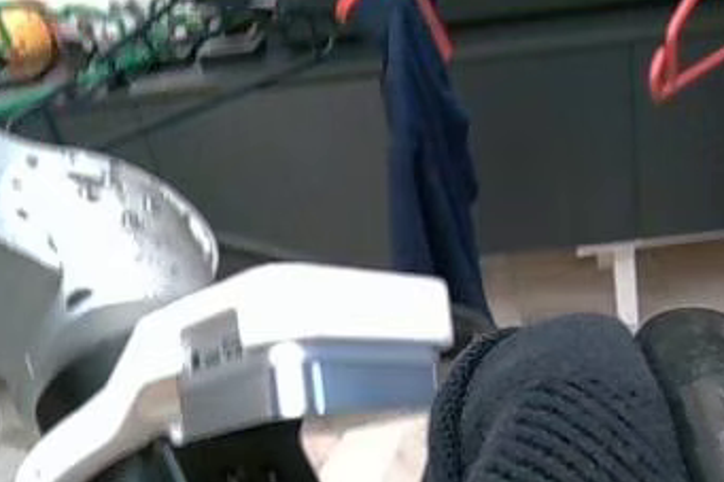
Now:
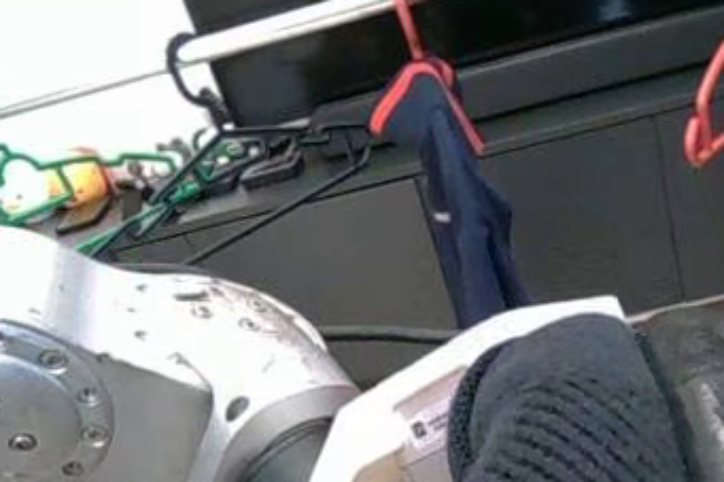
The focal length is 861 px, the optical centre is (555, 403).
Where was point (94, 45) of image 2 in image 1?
out of view
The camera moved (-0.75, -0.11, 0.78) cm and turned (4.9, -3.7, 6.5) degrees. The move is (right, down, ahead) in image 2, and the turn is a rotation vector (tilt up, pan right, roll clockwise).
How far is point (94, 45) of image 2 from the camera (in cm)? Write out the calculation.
Same point in image 1: out of view, so can't triangulate
Depth by eye ≈ 134.0 cm
